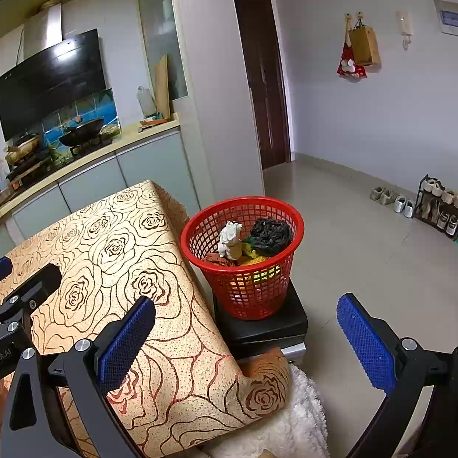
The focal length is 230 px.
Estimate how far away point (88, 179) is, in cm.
95.7
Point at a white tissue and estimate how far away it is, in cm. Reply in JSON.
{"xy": [230, 245], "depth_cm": 40.1}
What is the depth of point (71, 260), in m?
0.365
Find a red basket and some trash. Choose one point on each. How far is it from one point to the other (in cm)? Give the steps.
Red basket: at (253, 291), depth ~ 35.4 cm
Trash: at (269, 236), depth ~ 38.4 cm
Offset in the image plane ~ 9.2 cm
Depth offset = 38.4 - 35.4 = 3.0 cm
Total distance = sqrt(offset in the image plane**2 + depth offset**2) = sqrt(9.2**2 + 3.0**2) = 9.7 cm
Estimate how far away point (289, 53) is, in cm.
172.9
